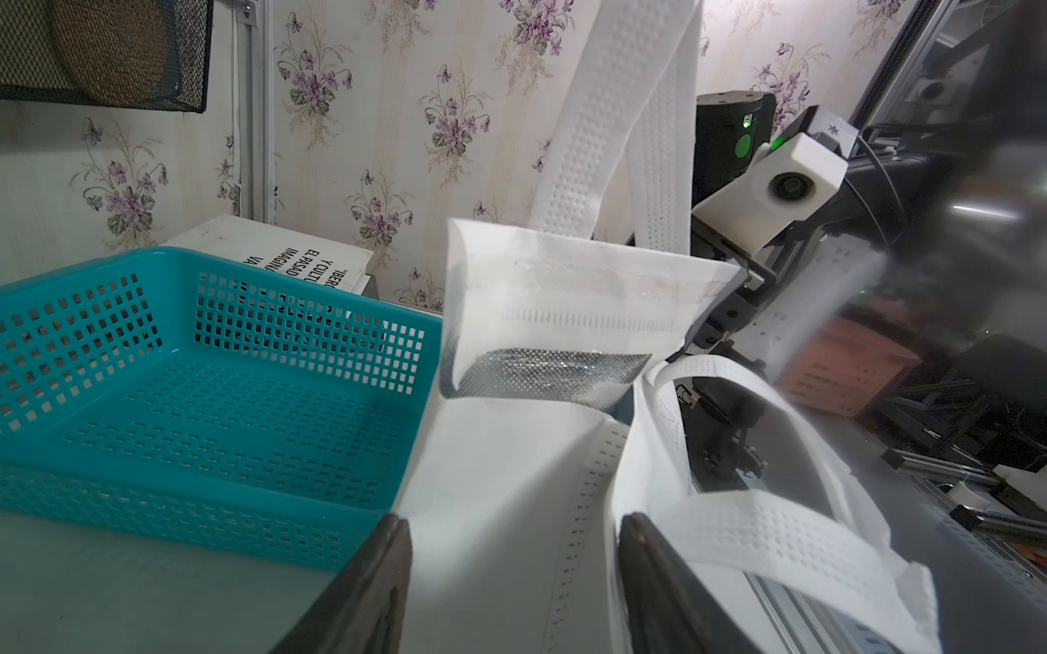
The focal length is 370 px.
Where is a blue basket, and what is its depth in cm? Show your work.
Position in the image: (212, 391)
Edge pixels: (177, 541), (231, 261)
Size in the image = sqrt((231 - 177)^2 + (541 - 261)^2) = 285 px
Real size ≈ 26.8 cm
Distance from the camera = focal length * real size / size in the image = 370 * 26.8 / 285 = 34.8 cm
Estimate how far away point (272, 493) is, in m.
0.21
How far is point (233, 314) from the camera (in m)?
0.42
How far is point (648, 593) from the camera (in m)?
0.07
